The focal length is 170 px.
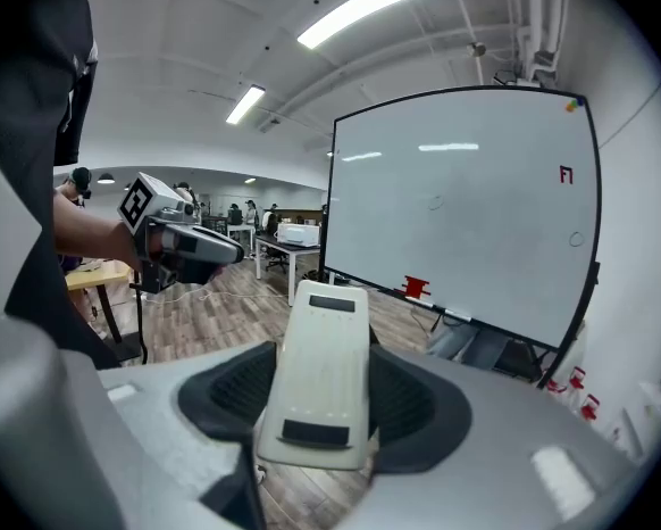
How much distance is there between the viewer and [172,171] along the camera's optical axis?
9.787 ft

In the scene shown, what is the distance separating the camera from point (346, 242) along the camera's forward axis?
3.294 feet

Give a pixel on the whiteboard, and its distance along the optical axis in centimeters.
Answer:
(470, 208), 55.2 centimeters

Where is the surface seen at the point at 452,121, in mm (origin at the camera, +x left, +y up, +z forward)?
(-531, 604, 511)

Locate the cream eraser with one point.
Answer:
(325, 367)

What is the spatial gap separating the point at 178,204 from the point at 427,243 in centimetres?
82.1

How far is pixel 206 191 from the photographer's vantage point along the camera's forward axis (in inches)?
159.17

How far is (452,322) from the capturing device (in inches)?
33.81

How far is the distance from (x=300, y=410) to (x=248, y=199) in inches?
234.88

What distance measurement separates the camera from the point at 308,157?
4.96 meters

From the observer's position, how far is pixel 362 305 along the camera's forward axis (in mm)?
108

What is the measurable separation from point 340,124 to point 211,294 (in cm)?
276.7

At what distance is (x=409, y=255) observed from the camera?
75.8 cm

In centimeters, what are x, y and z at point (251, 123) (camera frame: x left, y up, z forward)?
(200.8, 366.0, 339.0)

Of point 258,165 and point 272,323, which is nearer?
point 272,323

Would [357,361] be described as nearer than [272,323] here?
Yes

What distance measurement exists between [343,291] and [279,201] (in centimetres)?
614.0

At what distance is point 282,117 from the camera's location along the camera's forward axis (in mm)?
3204

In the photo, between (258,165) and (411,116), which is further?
(258,165)
